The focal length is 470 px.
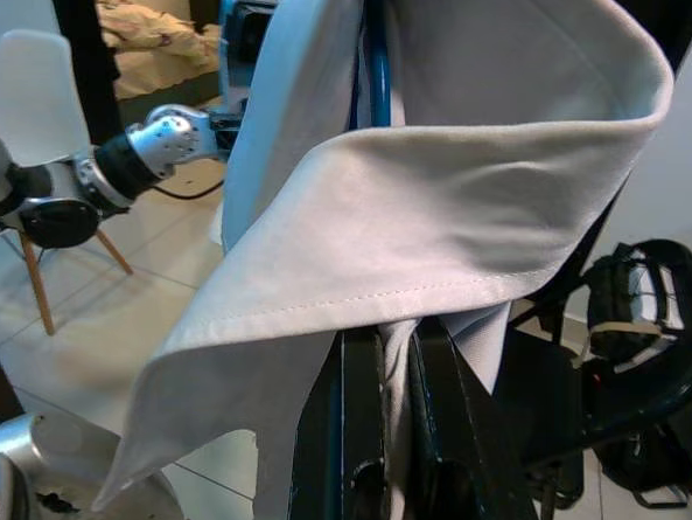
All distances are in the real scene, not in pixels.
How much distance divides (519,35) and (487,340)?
64 millimetres

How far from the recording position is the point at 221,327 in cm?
8.4

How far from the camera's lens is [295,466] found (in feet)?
0.218

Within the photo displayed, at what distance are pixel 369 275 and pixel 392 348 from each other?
0.54 inches

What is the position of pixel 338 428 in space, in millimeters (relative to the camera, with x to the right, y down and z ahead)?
(-1, 24, 67)

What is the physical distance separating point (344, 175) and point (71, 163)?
440 mm

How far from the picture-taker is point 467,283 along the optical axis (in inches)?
3.46

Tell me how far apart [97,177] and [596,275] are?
0.743 meters

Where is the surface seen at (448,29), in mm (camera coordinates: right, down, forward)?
(25, -55, 112)

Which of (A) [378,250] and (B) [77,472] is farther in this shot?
(B) [77,472]

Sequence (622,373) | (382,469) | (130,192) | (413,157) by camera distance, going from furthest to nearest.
(622,373) → (130,192) → (413,157) → (382,469)

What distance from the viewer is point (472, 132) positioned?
8.0 centimetres

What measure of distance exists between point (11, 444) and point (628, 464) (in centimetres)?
108.8

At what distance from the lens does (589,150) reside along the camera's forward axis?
79 mm

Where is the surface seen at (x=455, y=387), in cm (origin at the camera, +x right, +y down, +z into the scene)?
(1.7, 1.9, 7.2)

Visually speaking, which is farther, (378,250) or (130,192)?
(130,192)

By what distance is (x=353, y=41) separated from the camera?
0.428 ft

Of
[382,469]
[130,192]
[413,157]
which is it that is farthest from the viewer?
[130,192]

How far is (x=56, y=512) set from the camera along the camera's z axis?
1.567ft

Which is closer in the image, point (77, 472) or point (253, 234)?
point (253, 234)

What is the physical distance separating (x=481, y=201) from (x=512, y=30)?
0.135ft

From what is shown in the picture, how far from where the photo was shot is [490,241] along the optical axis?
8.9 cm

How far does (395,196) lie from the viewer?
8.7 centimetres
